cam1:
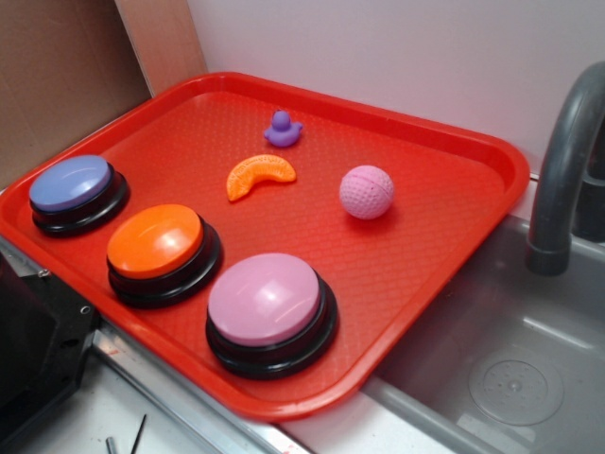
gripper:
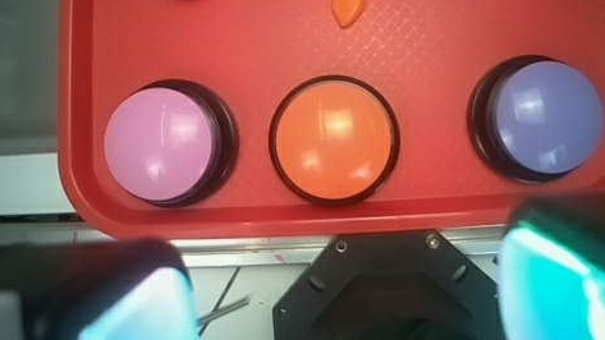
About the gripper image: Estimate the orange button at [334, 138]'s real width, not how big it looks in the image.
around 80 millimeters
